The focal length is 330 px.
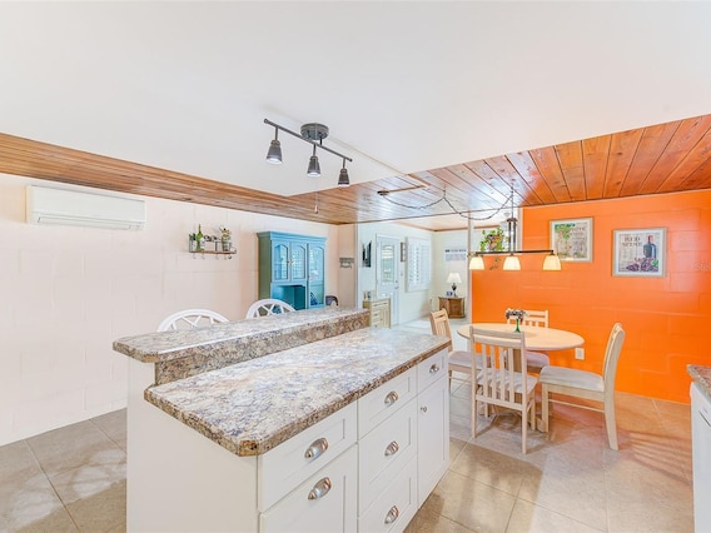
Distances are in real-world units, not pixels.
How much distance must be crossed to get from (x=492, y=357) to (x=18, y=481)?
3.41 meters

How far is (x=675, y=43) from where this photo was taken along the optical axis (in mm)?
1202

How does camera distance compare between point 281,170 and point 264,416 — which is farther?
point 281,170

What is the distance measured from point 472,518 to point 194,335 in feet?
5.95

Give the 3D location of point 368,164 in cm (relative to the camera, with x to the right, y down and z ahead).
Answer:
(9, -77, 247)

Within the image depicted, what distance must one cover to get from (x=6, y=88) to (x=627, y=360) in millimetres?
5287

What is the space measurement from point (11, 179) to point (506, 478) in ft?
14.2

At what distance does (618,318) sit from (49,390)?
5.58 m

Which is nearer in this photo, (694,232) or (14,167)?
(14,167)

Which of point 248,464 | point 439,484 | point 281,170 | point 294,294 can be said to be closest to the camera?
point 248,464

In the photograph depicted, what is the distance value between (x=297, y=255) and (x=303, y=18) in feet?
12.0

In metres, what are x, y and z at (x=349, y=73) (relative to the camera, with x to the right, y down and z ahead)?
(-0.03, -0.79, 1.35)

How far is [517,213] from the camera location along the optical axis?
14.1 ft

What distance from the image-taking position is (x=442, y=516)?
6.17 ft

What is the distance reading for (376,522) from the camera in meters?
1.43

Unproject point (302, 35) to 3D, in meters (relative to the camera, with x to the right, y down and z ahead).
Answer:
(-0.19, -0.80, 1.13)

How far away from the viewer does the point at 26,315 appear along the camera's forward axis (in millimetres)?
2591

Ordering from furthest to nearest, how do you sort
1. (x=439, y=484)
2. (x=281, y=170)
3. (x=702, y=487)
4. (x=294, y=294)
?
1. (x=294, y=294)
2. (x=281, y=170)
3. (x=439, y=484)
4. (x=702, y=487)

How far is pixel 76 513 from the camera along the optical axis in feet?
5.93

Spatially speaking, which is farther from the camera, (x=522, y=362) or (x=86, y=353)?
(x=86, y=353)

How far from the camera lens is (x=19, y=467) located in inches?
86.4

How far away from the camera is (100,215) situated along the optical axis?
289cm

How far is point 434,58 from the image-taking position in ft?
4.17
